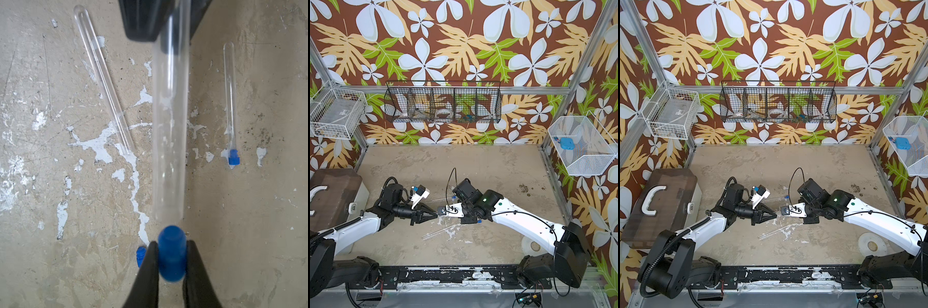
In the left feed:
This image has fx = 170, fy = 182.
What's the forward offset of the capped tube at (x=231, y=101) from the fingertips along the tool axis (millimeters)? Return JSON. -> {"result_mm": 198}
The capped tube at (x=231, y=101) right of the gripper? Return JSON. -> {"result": true}
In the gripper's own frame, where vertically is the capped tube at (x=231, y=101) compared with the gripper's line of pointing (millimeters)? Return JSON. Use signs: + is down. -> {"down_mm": -38}
